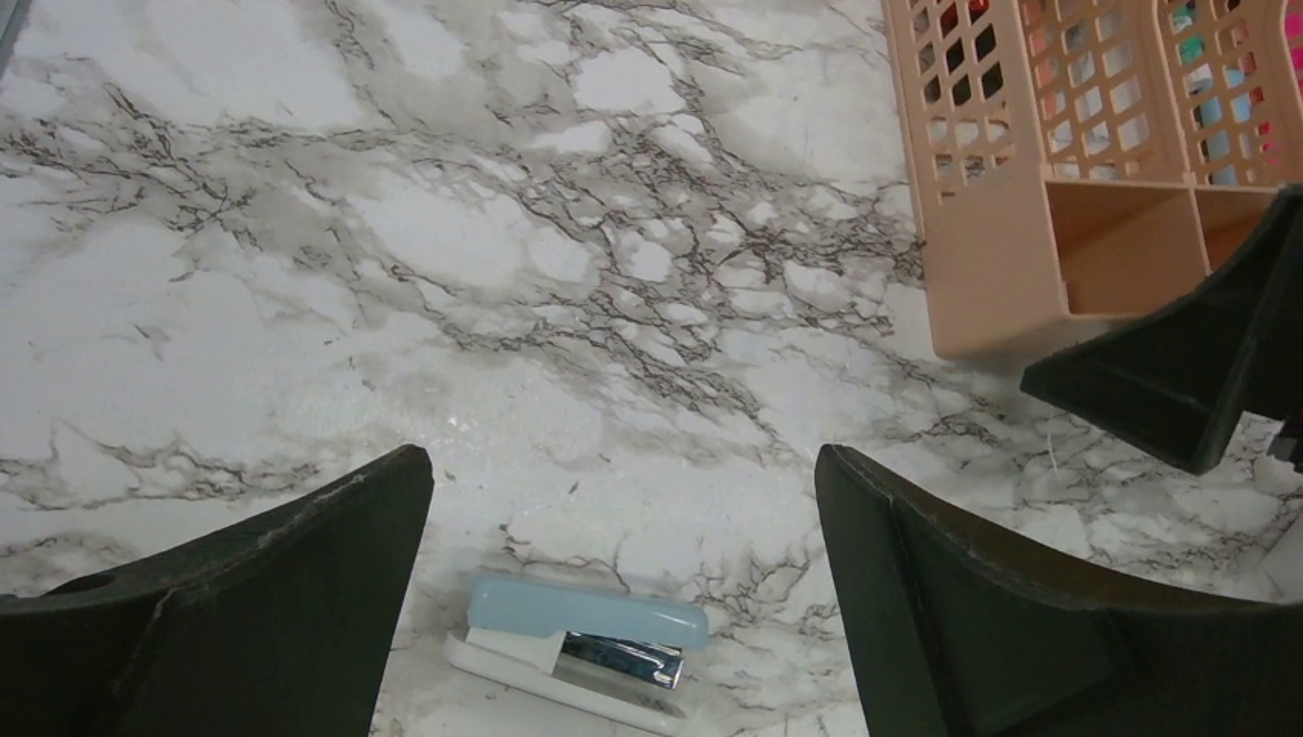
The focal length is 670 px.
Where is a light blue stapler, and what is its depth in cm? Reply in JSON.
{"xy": [581, 645], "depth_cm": 27.7}
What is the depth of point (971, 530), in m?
0.09
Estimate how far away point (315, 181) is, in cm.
30.5
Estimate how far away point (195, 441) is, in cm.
27.6
